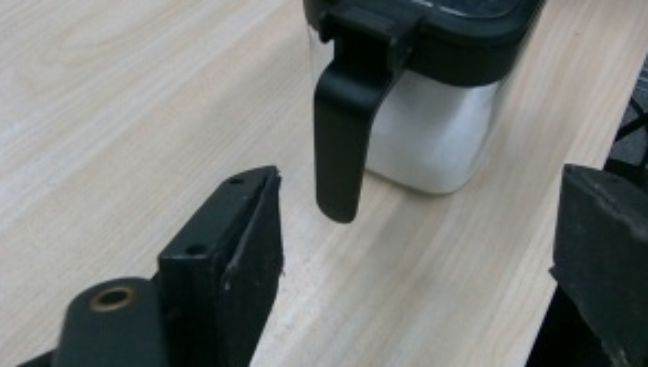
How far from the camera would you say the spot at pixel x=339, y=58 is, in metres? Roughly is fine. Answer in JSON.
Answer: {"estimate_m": 0.14}
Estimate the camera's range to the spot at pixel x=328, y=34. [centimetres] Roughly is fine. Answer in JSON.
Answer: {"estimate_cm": 13}
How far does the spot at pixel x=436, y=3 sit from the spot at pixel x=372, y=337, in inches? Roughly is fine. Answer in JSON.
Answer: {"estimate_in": 4}
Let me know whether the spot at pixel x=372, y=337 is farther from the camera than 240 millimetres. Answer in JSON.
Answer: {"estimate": false}
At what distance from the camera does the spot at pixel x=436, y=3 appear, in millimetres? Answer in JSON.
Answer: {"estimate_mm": 134}
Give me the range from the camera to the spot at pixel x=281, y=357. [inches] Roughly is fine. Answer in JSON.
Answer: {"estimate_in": 7}
